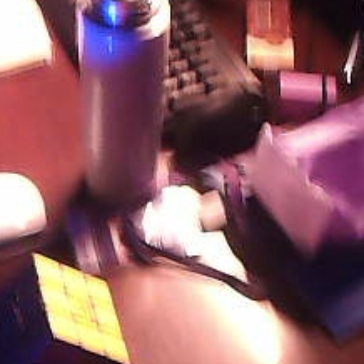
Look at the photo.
distance camera point (143, 223)
A: 585.3 centimetres
B: 63.9 centimetres
C: 133.7 centimetres
D: 279.7 centimetres
=> B
I'd like to know the distance between point (346, 361) and point (143, 223).
A: 34.9 centimetres
B: 19.9 centimetres
=> B
Tell me how far into the scene point (84, 224) sits, measured from the camera.
A: 63.6 centimetres
B: 32.4 centimetres
=> A
I'd like to know the distance between point (153, 117) and point (84, 224).
A: 18.7 centimetres
B: 10.9 centimetres
=> B
Kindly provide the distance between point (87, 234) and point (166, 274).
A: 3.7 centimetres
B: 7.4 centimetres
=> B
How far from the camera would you say point (346, 361) is?
A: 56.5 centimetres
B: 89.6 centimetres
=> A
How far back from the lens is point (87, 234)?
A: 44.6 centimetres
B: 62.9 centimetres
=> B
